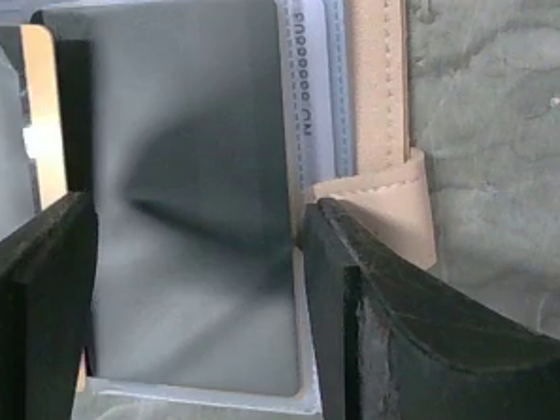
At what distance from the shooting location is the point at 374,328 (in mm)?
86

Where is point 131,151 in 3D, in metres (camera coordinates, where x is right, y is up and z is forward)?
(-0.033, 0.013, 0.162)

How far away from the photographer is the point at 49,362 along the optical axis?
113 mm

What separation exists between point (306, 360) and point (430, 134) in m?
0.057

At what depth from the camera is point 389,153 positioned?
150mm

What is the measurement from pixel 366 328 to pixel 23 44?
10.9 centimetres

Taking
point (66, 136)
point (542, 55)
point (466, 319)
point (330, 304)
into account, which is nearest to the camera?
point (466, 319)

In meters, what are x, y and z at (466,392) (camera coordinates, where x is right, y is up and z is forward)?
(0.013, -0.013, 0.054)

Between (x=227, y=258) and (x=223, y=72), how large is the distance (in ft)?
0.136

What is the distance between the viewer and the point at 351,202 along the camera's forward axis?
0.148 m

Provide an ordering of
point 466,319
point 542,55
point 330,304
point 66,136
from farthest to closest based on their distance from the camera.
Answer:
1. point 66,136
2. point 542,55
3. point 330,304
4. point 466,319

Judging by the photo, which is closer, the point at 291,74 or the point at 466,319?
the point at 466,319

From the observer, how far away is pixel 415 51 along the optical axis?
14.6cm

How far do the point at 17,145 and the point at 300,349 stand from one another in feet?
0.260

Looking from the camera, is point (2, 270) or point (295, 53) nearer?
point (2, 270)

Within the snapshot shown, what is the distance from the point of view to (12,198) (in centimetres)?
17.4

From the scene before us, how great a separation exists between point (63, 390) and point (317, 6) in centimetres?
8.3

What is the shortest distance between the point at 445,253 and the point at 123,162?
0.072 metres

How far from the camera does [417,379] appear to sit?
6.7cm

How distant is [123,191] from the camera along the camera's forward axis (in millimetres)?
165

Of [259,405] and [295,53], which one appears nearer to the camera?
[295,53]

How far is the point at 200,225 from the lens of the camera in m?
0.163

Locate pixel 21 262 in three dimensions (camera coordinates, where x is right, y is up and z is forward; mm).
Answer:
(-37, -7, 105)
